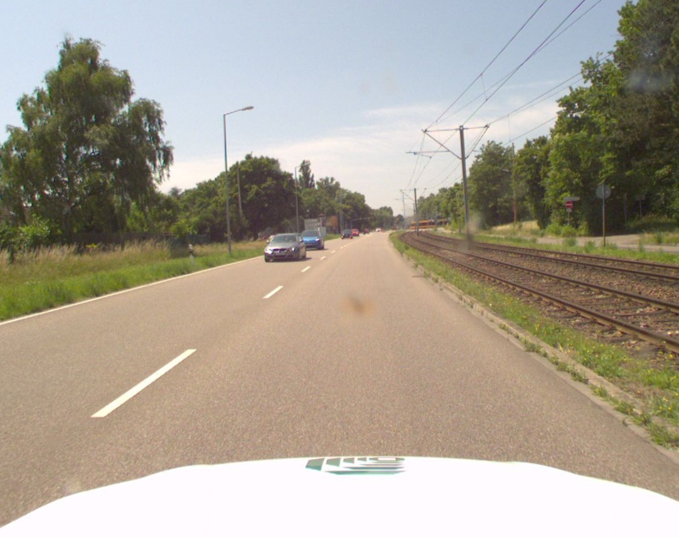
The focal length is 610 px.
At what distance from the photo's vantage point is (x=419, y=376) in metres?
6.28

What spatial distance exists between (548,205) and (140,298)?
51.4 metres

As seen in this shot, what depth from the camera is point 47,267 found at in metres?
22.6

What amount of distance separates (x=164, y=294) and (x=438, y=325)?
8143mm

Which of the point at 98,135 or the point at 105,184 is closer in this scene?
the point at 98,135

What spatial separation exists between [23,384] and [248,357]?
2.37 meters

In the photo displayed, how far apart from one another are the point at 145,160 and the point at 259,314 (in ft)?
93.8

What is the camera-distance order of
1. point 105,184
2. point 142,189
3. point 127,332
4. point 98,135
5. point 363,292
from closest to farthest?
1. point 127,332
2. point 363,292
3. point 98,135
4. point 142,189
5. point 105,184

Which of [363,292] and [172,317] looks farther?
[363,292]

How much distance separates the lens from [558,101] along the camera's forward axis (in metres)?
39.7

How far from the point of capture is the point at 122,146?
1399 inches

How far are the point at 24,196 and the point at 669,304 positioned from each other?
39.2m

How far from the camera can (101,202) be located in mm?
49453

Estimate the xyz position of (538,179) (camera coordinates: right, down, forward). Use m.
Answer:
(20.60, -9.09, 62.11)

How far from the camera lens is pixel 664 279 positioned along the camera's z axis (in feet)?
46.6

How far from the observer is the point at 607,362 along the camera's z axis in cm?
628

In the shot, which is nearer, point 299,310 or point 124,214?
point 299,310

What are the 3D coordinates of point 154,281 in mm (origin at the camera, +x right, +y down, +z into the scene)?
(-5998, 364, 19892)

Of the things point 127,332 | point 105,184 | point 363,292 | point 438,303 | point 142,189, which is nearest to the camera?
point 127,332

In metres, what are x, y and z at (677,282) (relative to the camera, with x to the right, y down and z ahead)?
(7.57, 0.28, 13.57)

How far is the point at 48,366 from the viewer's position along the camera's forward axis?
7.24m

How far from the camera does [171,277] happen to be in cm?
2087

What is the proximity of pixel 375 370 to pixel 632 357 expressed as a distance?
2774 mm
